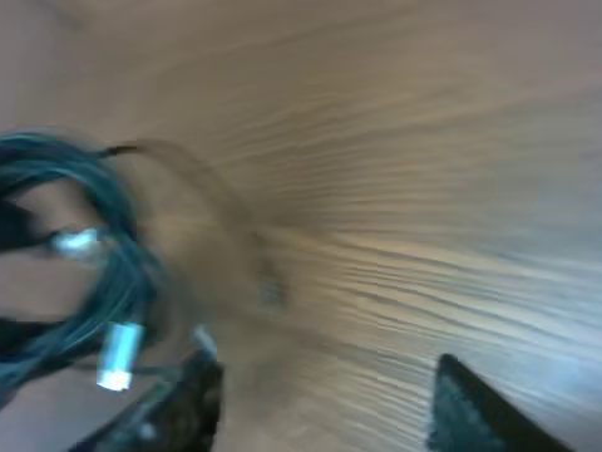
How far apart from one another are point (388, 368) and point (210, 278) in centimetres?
18.4

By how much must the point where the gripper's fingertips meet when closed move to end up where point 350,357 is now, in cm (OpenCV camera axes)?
(2.5, 5.0, 16.6)

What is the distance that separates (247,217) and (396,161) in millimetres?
143

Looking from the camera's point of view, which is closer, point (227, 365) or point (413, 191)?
point (413, 191)

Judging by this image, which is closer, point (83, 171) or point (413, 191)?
point (83, 171)

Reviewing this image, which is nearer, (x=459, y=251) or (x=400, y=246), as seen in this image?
(x=459, y=251)

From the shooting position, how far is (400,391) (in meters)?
0.235

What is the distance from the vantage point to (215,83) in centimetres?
47.8

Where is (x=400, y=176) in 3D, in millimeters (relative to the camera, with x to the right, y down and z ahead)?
(72, -35, 286)

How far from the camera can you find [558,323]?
0.199m

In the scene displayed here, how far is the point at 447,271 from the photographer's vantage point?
24.3 cm

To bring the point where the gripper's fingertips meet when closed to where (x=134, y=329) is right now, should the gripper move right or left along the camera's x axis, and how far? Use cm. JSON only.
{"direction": "left", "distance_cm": 7.7}

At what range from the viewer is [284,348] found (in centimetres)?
29.3

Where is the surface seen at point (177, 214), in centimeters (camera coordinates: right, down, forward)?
(-12.5, -1.2, 42.8)

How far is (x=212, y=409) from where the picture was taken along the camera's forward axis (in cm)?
8.4

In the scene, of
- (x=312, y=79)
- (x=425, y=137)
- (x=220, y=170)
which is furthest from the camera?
(x=220, y=170)

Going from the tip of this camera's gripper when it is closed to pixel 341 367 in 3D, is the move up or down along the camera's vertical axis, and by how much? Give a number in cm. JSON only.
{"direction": "down", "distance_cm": 5.7}

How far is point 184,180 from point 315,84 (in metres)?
0.172

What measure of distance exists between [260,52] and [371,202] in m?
0.252

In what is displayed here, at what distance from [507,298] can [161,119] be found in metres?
0.454

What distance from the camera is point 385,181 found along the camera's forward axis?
0.959ft

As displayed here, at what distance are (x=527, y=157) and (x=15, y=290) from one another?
645 millimetres

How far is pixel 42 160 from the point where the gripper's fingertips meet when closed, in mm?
157

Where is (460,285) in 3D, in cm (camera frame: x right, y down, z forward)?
(9.5, 3.5, 23.5)

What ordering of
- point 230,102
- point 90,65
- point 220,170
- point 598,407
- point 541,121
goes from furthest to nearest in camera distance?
point 90,65 > point 230,102 > point 220,170 > point 541,121 > point 598,407

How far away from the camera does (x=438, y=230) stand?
10.05 inches

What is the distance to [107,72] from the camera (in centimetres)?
68.8
